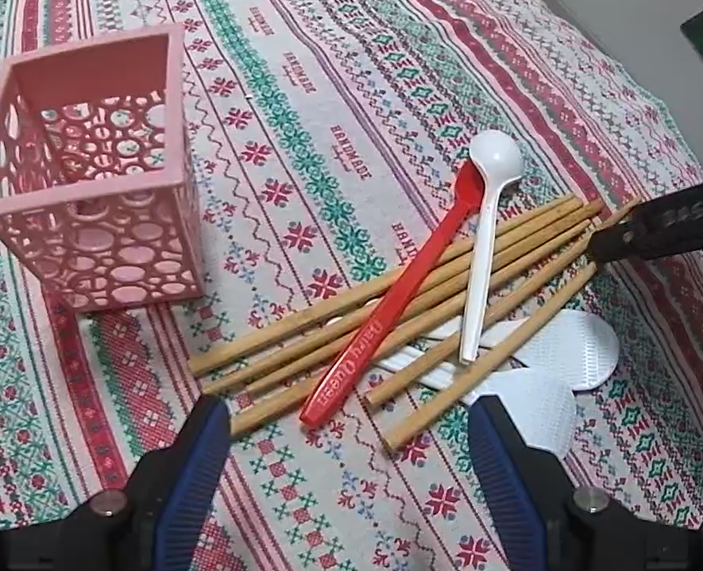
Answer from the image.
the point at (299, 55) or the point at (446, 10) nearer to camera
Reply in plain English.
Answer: The point at (299, 55).
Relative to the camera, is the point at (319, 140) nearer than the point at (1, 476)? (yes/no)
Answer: No
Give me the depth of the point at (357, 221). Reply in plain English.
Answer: The camera is 24.0 centimeters from the point at (357, 221).
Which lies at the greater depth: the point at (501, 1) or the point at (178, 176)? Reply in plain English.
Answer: The point at (501, 1) sits farther back.
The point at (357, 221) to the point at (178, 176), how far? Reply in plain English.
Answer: The distance is about 12.4 centimeters.
